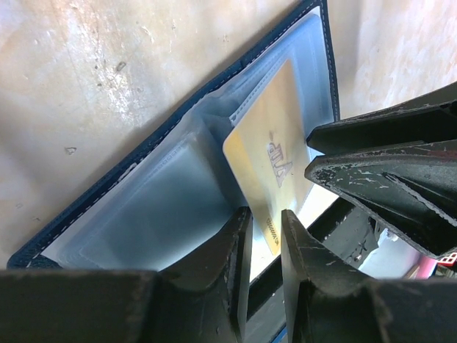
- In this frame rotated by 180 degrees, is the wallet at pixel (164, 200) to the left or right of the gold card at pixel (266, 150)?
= right
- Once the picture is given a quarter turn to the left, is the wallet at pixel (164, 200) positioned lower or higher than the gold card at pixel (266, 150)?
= lower
